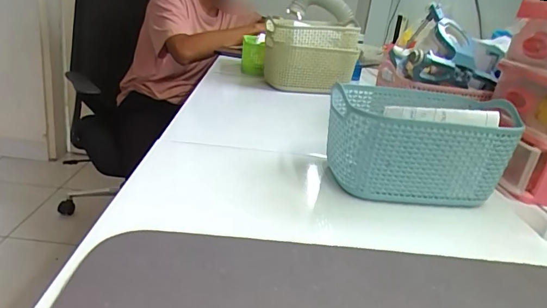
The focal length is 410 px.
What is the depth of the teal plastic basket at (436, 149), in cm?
38.5
